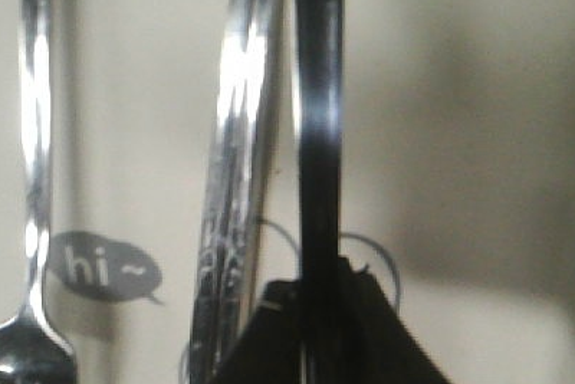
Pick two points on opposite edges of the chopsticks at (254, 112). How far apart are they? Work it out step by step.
True size ≈ 1.4 cm
Opposite edges: (216, 108), (276, 115)
Size in the image = √((276 - 216)² + (115 - 108)²) = 60 px
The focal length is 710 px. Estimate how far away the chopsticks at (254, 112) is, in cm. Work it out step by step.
Distance from the camera = focal length · true size / size in the image = 710 · 1.4 / 60 = 16.6 cm
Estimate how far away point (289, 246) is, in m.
0.160
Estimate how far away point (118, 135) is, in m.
0.165
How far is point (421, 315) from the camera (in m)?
0.156
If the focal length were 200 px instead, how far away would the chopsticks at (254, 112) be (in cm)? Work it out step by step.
Distance from the camera = focal length · true size / size in the image = 200 · 1.4 / 60 = 4.7 cm
